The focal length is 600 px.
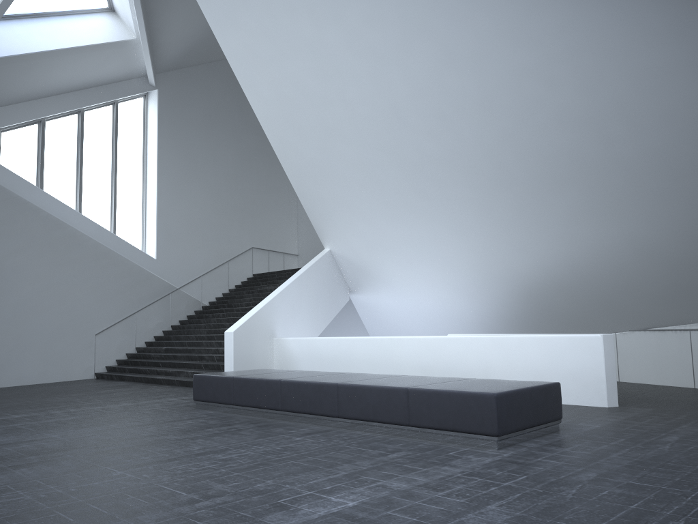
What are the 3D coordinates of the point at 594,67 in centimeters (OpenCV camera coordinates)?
(348, -276, 859)

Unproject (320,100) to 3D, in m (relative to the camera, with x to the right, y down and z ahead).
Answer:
(-0.61, -3.47, 13.00)

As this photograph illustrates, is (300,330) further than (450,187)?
Yes

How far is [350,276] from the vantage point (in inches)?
759

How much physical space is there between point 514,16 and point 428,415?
5.79m

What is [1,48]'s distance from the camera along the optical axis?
14084 millimetres

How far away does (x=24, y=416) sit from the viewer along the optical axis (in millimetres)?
9592

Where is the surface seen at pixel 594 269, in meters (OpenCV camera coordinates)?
(4.87, 0.16, 11.97)

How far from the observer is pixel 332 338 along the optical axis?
13312mm

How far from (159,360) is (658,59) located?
14.2m

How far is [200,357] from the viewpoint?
51.7 feet

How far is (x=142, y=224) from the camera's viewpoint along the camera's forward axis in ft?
66.9

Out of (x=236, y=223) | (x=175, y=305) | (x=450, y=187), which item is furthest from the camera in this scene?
(x=236, y=223)

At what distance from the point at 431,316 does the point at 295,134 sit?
693 cm

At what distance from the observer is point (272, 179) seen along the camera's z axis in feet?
86.5

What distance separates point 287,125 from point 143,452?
969 cm

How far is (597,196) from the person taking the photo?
10432 millimetres

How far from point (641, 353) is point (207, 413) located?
29.1ft

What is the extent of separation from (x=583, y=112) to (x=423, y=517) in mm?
7291

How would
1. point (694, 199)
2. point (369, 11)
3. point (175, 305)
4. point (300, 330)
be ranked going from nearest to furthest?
point (694, 199) < point (369, 11) < point (300, 330) < point (175, 305)

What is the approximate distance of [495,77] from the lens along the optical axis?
32.0ft

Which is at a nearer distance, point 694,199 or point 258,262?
point 694,199

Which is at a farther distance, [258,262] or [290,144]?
[258,262]
